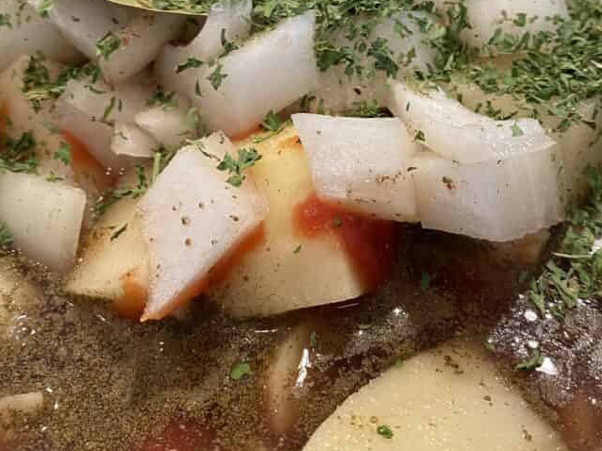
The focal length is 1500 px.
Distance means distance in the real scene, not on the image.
Question: Work out how far pixel 423,322 is from pixel 574,374. Round it.
Answer: 2 centimetres.

Question: what is distance of the white onion piece @ 193,223 to the camera
Round it.
Answer: 19 centimetres.

Question: Need depth of pixel 574,374 from the camera. Round it.
Answer: 19 centimetres.

Question: Depth of pixel 423,322 from the viewer? Round it.
Answer: 19 centimetres.

Question: Depth reading at pixel 212,47? Round it.
Answer: 20 centimetres.

Question: How far is it from pixel 212,47 over to the white onion piece @ 193,223? Round it.
Answer: 3 centimetres.

Question: Range to pixel 92,416? Round it.
Answer: 19 centimetres.

